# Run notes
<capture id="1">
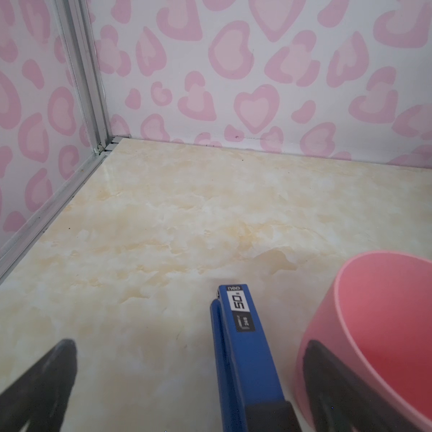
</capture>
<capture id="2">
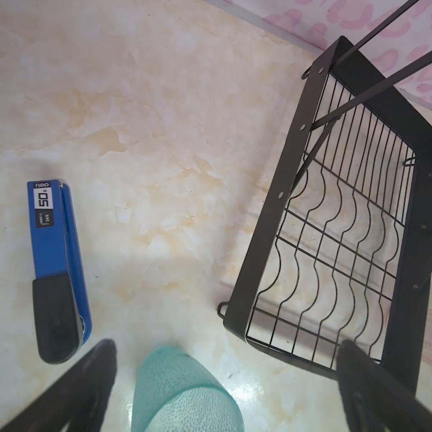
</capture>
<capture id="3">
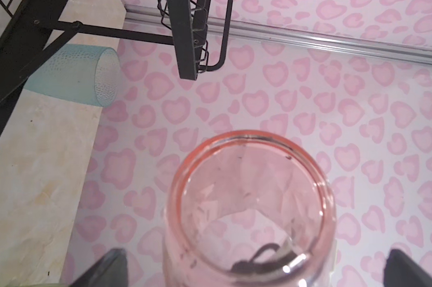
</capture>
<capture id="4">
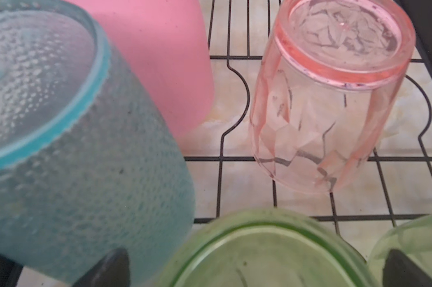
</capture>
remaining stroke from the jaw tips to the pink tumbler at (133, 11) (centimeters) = 6.4
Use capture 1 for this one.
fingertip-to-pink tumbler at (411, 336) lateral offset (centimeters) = right by 14.2
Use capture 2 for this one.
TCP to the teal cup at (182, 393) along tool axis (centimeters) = 3.6
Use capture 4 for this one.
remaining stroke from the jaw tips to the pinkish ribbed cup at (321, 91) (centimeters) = 4.4
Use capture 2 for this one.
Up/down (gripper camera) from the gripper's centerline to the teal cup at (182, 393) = down
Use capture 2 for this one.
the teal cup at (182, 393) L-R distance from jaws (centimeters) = left by 2.7
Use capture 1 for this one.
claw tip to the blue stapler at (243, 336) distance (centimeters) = 7.7
